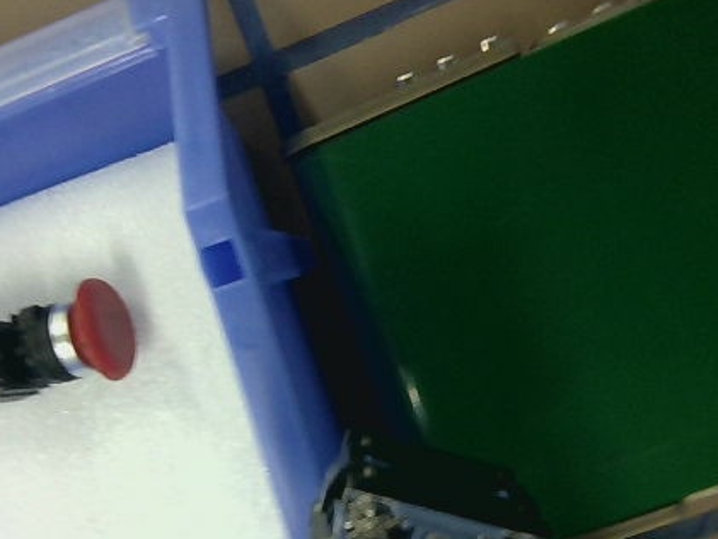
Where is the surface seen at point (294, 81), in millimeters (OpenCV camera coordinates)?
(-24, -70, 299)

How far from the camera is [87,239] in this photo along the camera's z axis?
0.964 feet

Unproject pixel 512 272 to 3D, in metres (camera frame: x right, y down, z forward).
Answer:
(0.049, 0.001, 0.253)

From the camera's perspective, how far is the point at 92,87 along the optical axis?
23.8cm

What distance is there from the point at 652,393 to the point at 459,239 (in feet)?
0.256

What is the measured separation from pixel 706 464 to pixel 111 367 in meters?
0.199

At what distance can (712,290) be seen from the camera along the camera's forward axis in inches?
9.85

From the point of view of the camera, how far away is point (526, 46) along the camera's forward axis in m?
0.298

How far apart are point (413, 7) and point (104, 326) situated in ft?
0.527

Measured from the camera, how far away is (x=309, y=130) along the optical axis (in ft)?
0.886

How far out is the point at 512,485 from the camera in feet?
0.470

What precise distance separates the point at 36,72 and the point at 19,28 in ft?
0.280

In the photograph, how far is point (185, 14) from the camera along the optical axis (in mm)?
223

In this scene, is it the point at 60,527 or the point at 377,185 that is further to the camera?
the point at 60,527

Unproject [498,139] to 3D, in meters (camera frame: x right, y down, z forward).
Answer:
(0.044, -0.041, 0.252)

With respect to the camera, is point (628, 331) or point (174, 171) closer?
point (628, 331)

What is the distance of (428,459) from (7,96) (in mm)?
169

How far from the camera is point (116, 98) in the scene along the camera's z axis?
249 mm

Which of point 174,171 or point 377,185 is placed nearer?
point 377,185

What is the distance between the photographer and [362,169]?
0.251 m

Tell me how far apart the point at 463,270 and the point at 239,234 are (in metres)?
0.079
